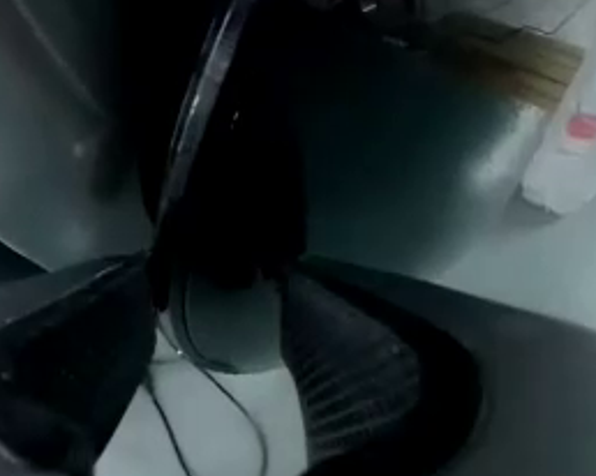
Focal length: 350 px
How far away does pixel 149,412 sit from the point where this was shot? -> 626mm
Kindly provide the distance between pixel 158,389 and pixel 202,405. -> 86mm
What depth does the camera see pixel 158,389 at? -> 642mm
